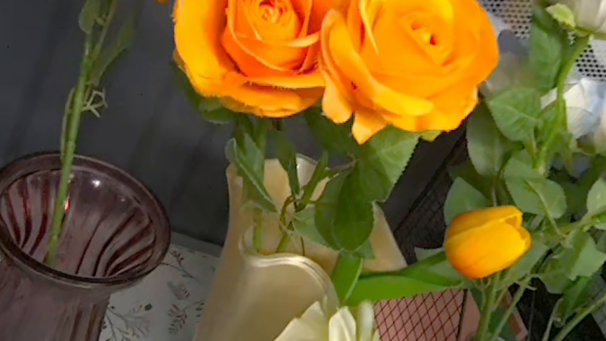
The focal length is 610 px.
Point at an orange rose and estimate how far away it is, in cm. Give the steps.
Location: (408, 41)
Edge pixels: (347, 1), (466, 116)
Span in the image = sqrt((466 - 347)**2 + (116 - 1)**2) = 165 px
Actual span ~ 6.1 cm
Depth = focal length * actual span / span in the image = 610 * 6.1 / 165 = 22.6 cm
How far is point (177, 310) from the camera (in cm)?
59.6
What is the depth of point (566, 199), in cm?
42.2
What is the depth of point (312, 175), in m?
0.336
